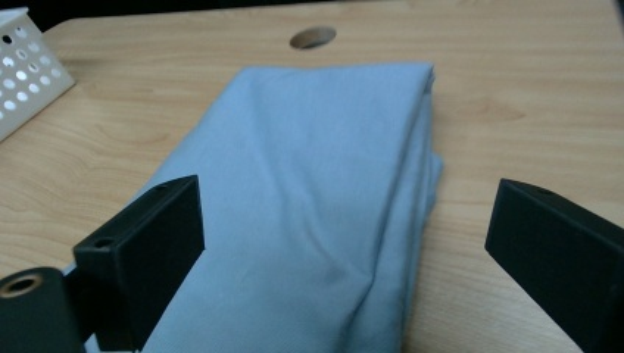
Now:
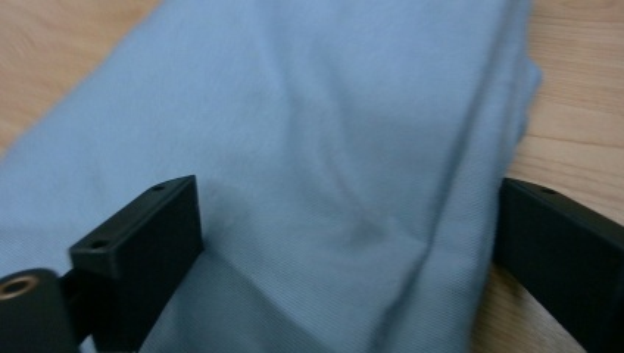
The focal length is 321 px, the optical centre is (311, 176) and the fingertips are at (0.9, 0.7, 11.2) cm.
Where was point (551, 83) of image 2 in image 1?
[453, 166]
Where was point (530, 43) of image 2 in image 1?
[437, 141]
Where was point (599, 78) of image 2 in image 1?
[482, 160]
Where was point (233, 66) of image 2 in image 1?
[242, 175]
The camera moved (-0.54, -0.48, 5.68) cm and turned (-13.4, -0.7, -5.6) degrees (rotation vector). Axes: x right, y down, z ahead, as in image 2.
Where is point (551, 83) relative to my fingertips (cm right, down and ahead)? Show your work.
Match in image 1: (453, 166)
Lens distortion: small
Without the rotation = (453, 166) rotated by (13.4, 0.7, 5.6) degrees = (466, 104)
Disparity in x = 466 - 551 = -85 px
Pixels from centre = 466 - 311 = 155 px
Depth = (focal length · move right - pixels from centre · move ahead) / disparity = (321 · (-0.54) - 155 · 5.68) / (-85) = (-173.34 - 880.4) / (-85) = -1053.74 / (-85) = 12.4 cm
Right of the camera = (x - centre x) · depth / focal length = (551 - 311) · 12.4 / 321 = 9.3 cm
Down from the camera = (y - centre y) · depth / focal length = (83 - 176) · 12.4 / 321 = -3.6 cm
Offset = (right, down, depth) - fingertips = (9.3, -3.6, 12.4) - (0.9, 0.7, 11.2) = (8.4, -4.3, 1.2) cm
Between the fingers? no
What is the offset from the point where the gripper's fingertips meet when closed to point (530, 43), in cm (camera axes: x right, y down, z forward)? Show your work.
Match in image 1: (437, 141)
Lens distortion: small
Without the rotation = (437, 141) rotated by (13.4, 0.7, 5.6) degrees = (455, 75)
Disparity in x = 455 - 530 = -75 px
Pixels from centre = 455 - 311 = 144 px
Depth = (focal length · move right - pixels from centre · move ahead) / disparity = (321 · (-0.54) - 144 · 5.68) / (-75) = (-173.34 - 817.92) / (-75) = -991.26 / (-75) = 13.2 cm
Right of the camera = (x - centre x) · depth / focal length = (530 - 311) · 13.2 / 321 = 9.0 cm
Down from the camera = (y - centre y) · depth / focal length = (43 - 176) · 13.2 / 321 = -5.5 cm
Offset = (right, down, depth) - fingertips = (9.0, -5.5, 13.2) - (0.9, 0.7, 11.2) = (8.1, -6.2, 2.0) cm
Between the fingers? no
